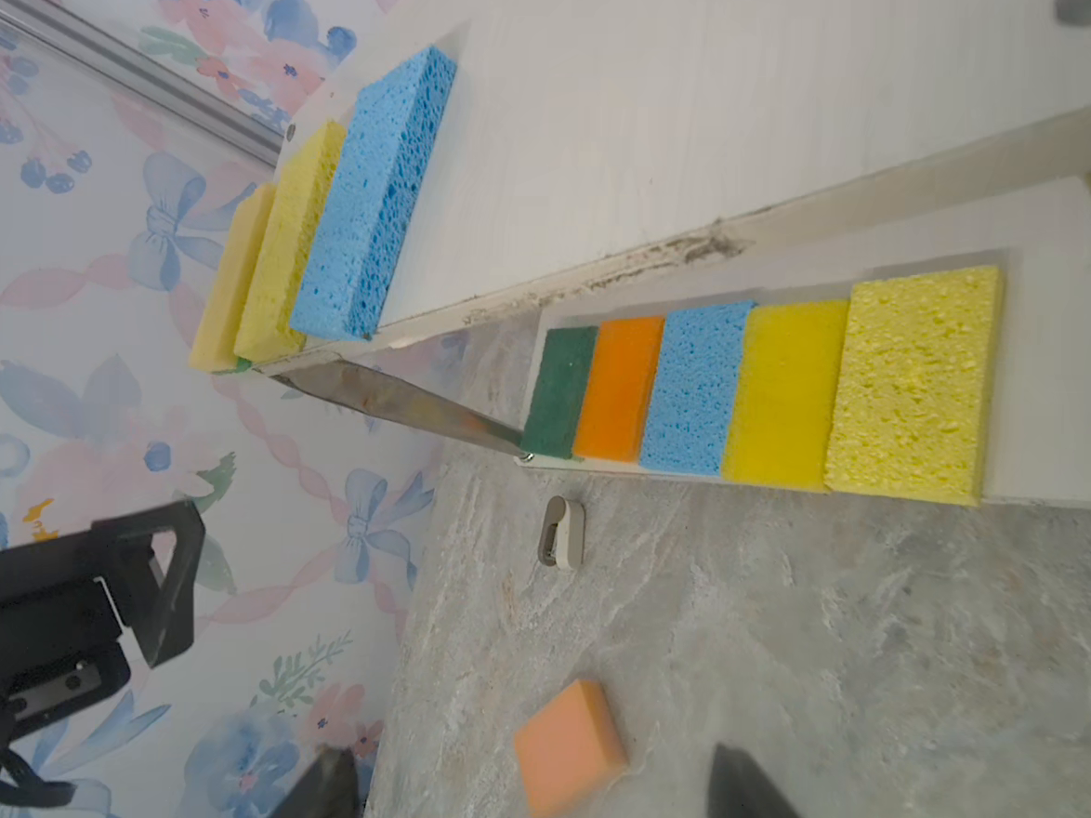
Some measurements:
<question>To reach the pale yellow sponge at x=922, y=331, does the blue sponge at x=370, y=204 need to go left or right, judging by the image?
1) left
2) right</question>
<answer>2)</answer>
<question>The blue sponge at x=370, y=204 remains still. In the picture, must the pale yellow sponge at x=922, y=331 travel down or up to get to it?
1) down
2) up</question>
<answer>2)</answer>
